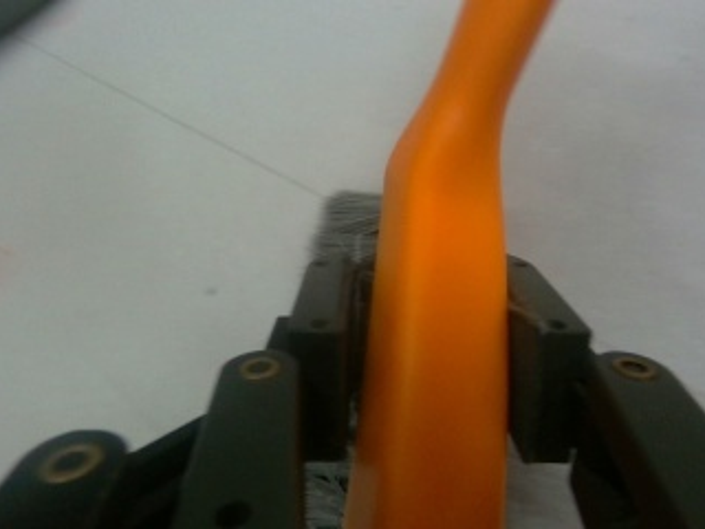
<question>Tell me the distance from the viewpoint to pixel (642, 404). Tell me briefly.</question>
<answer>The picture puts pixel (642, 404) at a depth of 60 millimetres.</answer>
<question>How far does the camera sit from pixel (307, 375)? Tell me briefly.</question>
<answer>Pixel (307, 375) has a depth from the camera of 74 millimetres.</answer>
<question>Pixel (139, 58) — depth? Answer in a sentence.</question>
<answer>The estimated depth of pixel (139, 58) from the camera is 227 millimetres.</answer>
